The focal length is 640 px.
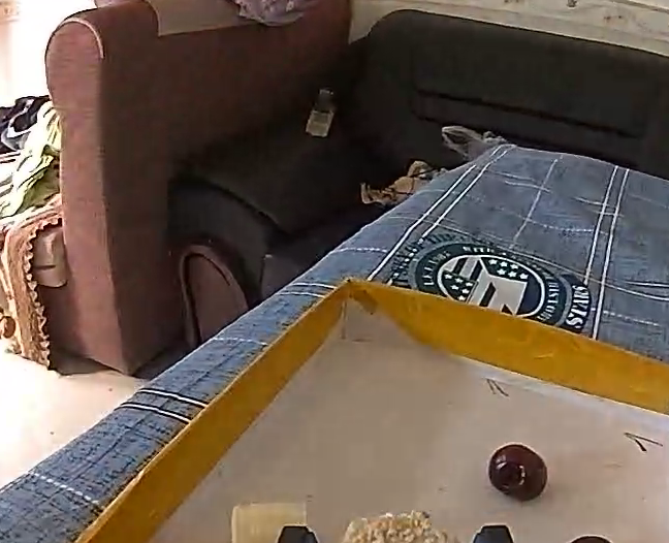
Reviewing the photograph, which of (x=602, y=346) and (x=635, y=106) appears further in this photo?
(x=635, y=106)

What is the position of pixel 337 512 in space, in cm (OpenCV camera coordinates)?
(0.0, 11.0, 27.8)

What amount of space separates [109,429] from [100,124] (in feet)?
3.455

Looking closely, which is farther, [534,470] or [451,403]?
[451,403]

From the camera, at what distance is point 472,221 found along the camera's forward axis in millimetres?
572

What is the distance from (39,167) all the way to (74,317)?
0.501 m

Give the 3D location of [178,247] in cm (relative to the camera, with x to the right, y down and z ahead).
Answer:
(-37.2, -6.4, 148.9)

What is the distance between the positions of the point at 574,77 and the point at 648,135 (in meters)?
0.237

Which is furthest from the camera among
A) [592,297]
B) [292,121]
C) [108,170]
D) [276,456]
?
[292,121]

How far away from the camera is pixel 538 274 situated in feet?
1.585

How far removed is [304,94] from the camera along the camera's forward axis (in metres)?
1.693

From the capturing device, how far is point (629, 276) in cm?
50.6

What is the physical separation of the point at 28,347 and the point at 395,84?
4.013 feet

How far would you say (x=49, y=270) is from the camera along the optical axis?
1.490 metres

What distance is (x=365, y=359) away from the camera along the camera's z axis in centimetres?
38.1

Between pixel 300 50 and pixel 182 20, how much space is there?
0.423 m

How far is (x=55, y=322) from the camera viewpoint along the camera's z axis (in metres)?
1.597

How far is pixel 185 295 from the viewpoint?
1.543 m

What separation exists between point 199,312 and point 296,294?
1.133 meters

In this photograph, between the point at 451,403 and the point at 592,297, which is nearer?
the point at 451,403

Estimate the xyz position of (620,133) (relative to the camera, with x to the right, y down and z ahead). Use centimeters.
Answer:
(69.4, -36.4, 144.1)

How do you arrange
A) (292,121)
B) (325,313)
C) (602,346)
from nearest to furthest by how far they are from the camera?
(602,346) → (325,313) → (292,121)

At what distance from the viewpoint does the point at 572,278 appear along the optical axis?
0.486m
